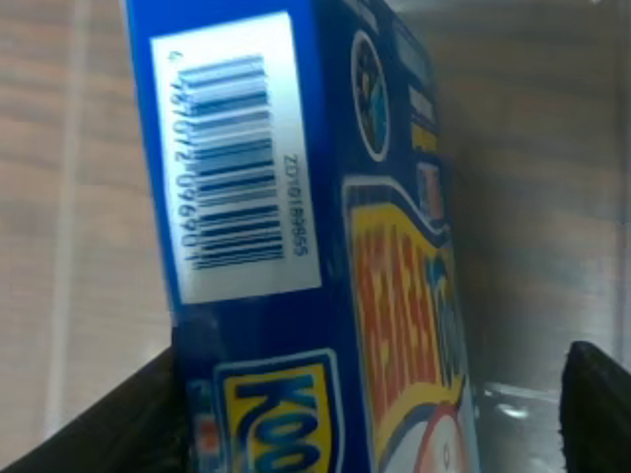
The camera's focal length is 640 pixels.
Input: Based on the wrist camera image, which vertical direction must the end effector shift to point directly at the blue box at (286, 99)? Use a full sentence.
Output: In the camera picture, the vertical way to aim at the blue box at (286, 99) is up.
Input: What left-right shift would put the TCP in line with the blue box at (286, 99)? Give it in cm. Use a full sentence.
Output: The lateral move that lines the hand up with the blue box at (286, 99) is 1.1 cm to the left.
